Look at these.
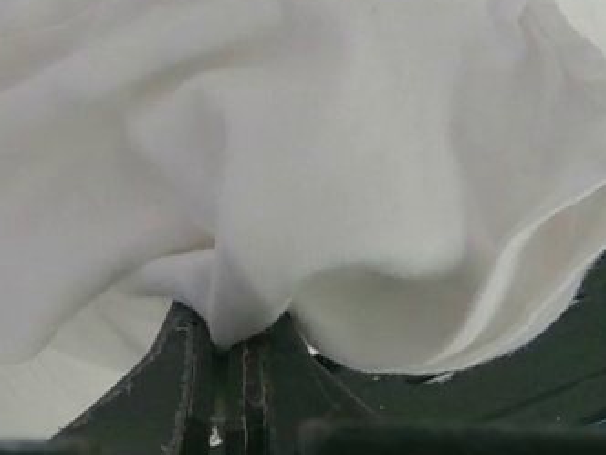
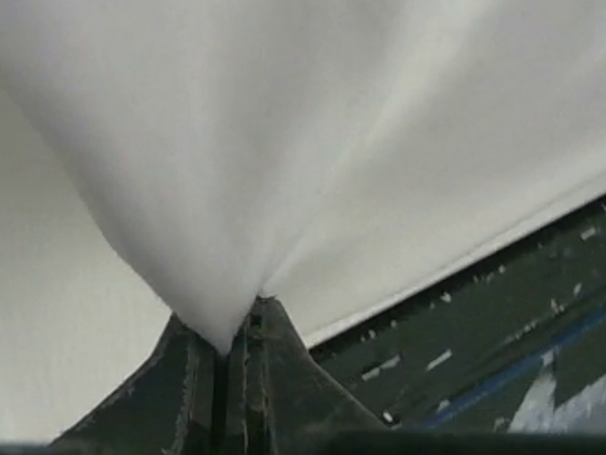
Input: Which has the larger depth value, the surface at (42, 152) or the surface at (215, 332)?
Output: The surface at (42, 152)
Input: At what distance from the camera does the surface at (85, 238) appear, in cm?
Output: About 18.8cm
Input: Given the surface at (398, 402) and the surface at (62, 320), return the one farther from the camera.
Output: The surface at (398, 402)
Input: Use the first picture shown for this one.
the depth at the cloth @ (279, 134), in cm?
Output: About 15.4cm
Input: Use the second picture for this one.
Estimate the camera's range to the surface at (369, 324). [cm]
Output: About 28.0cm
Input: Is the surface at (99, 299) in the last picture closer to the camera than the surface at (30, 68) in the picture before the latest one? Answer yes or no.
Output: No
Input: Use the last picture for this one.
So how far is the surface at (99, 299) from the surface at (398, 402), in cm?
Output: About 15.0cm
